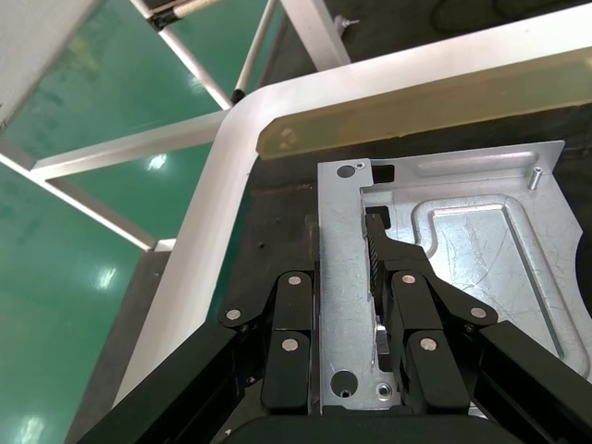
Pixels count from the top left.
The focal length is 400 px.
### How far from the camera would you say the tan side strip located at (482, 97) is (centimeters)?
23.1 cm

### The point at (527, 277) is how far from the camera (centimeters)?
16.6 cm

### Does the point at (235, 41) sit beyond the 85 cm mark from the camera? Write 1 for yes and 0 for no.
1

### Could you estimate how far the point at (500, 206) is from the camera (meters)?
0.191 m

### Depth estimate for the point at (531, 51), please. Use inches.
10.1 in

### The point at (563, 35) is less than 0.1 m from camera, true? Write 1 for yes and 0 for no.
0

